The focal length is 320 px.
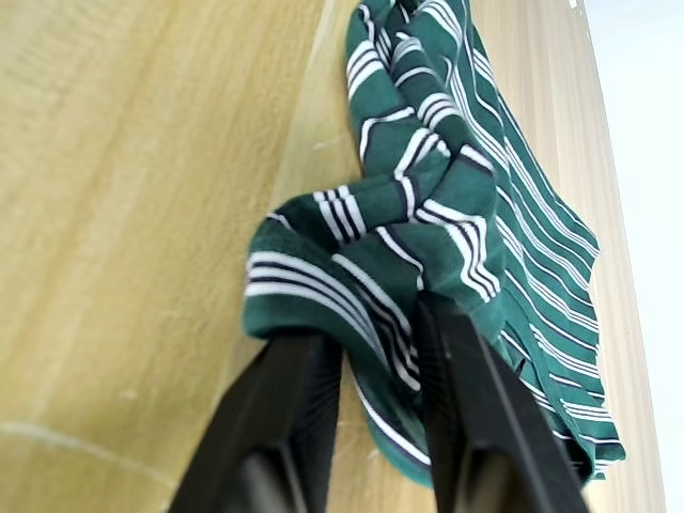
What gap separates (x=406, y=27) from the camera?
5.38 inches

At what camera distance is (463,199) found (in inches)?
4.29

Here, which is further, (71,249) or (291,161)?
(291,161)

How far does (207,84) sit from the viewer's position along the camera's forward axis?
0.088m

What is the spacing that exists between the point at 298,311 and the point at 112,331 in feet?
0.126

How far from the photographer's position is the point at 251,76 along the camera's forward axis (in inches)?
3.82

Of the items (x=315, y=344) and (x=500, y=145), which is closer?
(x=315, y=344)

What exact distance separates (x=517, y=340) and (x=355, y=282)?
12.3cm

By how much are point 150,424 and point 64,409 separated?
1.5cm

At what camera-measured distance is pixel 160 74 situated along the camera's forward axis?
8.1cm

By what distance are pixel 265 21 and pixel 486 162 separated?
0.088m

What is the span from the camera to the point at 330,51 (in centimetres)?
11.8

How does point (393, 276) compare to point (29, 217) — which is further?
point (393, 276)

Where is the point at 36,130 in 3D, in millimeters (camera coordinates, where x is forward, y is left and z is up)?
(64, 63, 29)

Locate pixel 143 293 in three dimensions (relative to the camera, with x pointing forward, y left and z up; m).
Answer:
(0.072, 0.046, -0.004)

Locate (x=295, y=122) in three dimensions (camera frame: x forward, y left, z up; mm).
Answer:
(103, 17, 48)

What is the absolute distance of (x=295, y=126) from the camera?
0.103 meters

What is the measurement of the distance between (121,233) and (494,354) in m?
0.084

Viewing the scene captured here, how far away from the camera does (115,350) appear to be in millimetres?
67

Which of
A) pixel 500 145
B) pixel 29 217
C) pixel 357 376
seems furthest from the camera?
pixel 500 145

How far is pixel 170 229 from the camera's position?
7.7cm

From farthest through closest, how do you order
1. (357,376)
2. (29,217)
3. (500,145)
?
(500,145), (357,376), (29,217)

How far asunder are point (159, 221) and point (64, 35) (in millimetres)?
44
